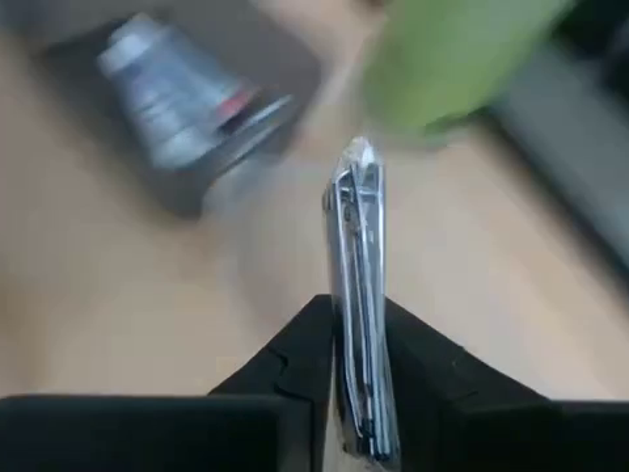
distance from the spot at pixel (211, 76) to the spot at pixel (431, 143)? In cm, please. 18.3 cm
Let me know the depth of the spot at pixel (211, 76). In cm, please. 31.5 cm
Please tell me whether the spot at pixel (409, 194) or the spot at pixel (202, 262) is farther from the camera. The spot at pixel (409, 194)
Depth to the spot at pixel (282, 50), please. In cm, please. 29.8 cm
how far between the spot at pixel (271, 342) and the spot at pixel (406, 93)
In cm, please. 27.9 cm
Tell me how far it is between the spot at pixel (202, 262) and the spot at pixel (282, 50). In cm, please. 15.7 cm
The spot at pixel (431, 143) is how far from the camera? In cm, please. 35.4 cm
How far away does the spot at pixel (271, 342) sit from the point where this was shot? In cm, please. 7.7 cm
